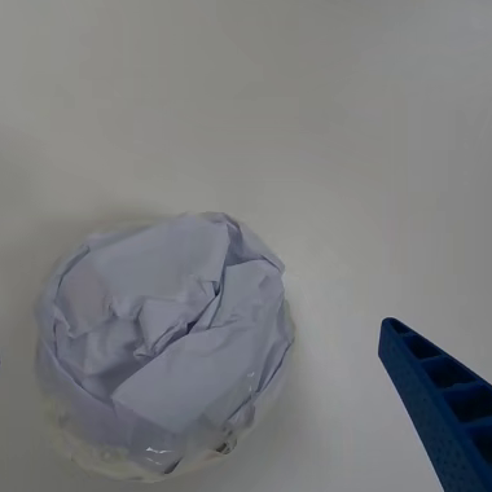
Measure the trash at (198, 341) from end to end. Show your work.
True size ~ 6.6 cm
Opposite edges: (38, 375), (291, 322)
Apparent size = sqrt((291 - 38)**2 + (375 - 322)**2) = 258 px
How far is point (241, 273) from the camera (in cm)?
12.3
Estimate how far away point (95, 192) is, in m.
0.188
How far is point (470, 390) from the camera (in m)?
0.102
